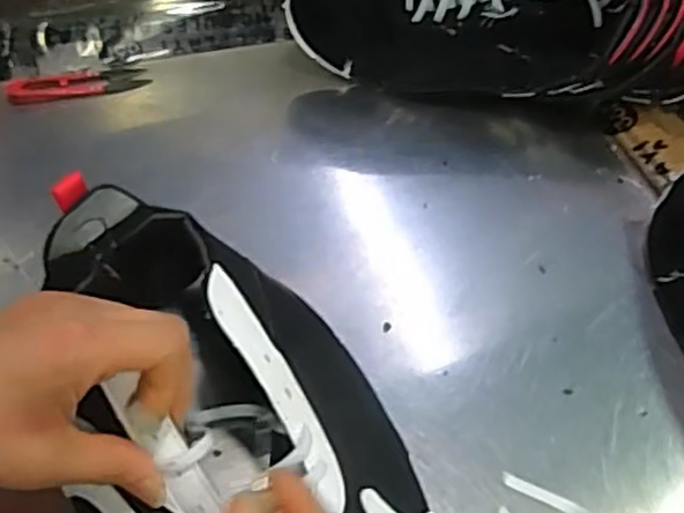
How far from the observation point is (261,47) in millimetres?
599

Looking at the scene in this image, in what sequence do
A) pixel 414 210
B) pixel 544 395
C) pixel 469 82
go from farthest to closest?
1. pixel 469 82
2. pixel 414 210
3. pixel 544 395

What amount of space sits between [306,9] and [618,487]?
0.384 metres

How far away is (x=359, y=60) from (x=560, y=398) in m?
0.298

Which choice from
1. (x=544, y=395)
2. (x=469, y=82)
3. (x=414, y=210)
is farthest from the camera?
(x=469, y=82)

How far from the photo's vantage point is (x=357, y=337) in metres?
0.455

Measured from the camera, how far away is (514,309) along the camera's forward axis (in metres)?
0.476

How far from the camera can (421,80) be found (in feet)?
1.905

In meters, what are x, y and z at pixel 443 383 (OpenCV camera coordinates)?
(0.058, 0.072, 0.440)

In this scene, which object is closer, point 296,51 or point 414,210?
point 414,210

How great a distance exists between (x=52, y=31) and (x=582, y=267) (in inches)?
17.41

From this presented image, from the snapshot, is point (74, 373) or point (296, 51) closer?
point (74, 373)

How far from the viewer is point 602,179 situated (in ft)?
1.800

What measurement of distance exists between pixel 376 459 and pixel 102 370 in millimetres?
153

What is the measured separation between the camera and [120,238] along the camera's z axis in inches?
15.81

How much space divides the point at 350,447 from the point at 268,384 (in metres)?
0.057

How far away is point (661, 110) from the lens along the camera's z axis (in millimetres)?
572

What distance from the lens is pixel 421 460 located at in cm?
41.1

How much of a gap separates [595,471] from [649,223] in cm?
19.0

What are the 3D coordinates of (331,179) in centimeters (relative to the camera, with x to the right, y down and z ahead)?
(-0.8, -5.7, 53.9)

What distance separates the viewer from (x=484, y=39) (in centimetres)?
57.8

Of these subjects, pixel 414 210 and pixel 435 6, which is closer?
pixel 414 210

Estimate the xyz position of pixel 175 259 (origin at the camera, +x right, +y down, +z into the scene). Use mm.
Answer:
(-98, 1, 437)
